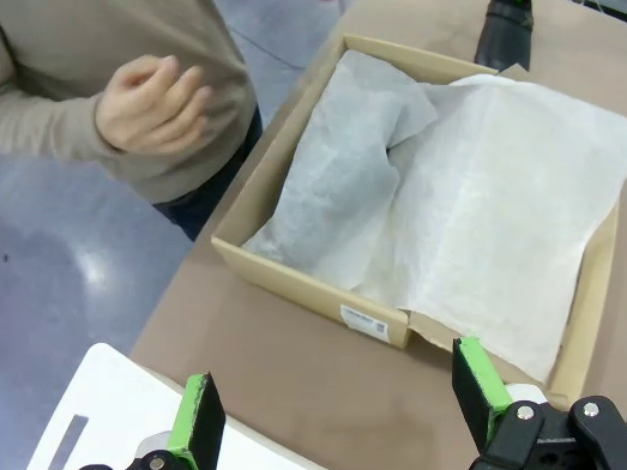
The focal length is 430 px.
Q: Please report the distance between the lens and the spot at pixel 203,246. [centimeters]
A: 57.1 centimeters
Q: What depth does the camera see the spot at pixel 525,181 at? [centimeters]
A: 45.2 centimeters
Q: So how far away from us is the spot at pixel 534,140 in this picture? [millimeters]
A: 470 millimeters
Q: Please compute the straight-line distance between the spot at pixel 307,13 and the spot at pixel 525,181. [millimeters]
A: 1968 millimeters
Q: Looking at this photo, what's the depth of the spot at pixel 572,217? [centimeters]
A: 47.5 centimeters
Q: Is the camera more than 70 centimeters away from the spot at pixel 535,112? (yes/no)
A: no
